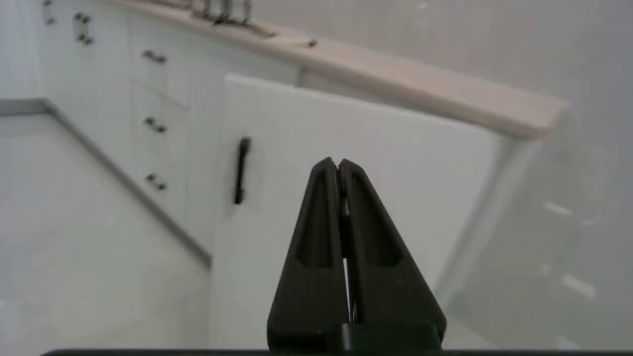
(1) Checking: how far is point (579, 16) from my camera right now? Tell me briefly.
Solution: Maybe 816 mm.
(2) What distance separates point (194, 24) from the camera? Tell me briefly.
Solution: About 904 mm.
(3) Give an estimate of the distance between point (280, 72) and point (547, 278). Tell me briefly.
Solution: It's about 991 mm.
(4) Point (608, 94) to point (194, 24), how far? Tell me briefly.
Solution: About 1111 mm apart.
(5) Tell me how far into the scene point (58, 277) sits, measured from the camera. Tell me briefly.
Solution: That's 1006 mm.
